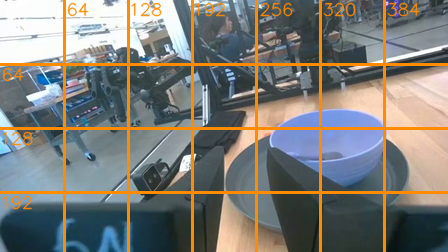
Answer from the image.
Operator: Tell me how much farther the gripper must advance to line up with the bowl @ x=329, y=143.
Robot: approximately 252 mm
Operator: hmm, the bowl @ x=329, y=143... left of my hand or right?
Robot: right
